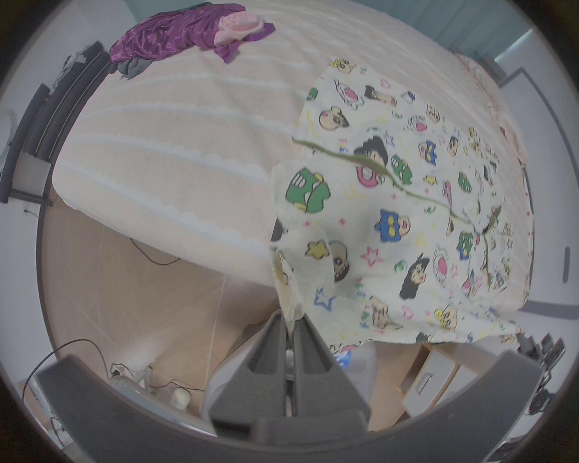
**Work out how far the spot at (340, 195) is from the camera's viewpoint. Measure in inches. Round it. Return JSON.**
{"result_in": 7}

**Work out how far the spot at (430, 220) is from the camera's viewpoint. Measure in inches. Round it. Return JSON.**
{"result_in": 7}

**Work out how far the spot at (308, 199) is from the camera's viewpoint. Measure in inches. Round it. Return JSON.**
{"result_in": 6}

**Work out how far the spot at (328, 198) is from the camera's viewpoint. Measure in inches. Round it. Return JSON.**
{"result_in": 7}

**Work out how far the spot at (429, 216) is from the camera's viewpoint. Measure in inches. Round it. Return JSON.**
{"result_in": 7}

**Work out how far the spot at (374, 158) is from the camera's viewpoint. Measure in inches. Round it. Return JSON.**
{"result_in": 7}

